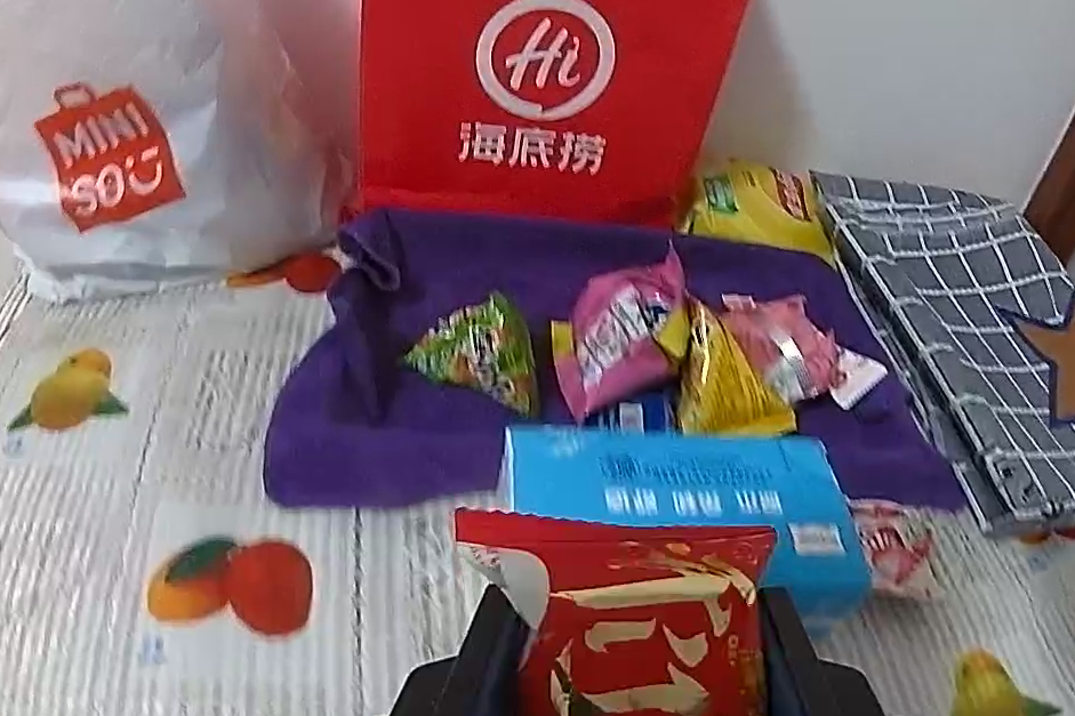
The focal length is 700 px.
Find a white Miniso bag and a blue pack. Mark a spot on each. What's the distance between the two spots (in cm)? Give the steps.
White Miniso bag: at (122, 101), depth ≈ 28.1 cm
Blue pack: at (618, 477), depth ≈ 29.4 cm
Gap across the image ≈ 34.3 cm
Depth gap = 29.4 − 28.1 = 1.3 cm
Total distance = √(gap across the image² + depth gap²) = √(34.3² + 1.3²) = 34.3 cm
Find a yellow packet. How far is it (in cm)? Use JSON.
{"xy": [725, 394], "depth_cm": 38.4}
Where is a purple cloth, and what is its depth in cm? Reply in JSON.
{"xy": [363, 431], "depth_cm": 31.1}
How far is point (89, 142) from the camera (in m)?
0.30
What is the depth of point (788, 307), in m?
0.42
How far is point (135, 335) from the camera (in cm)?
36.1
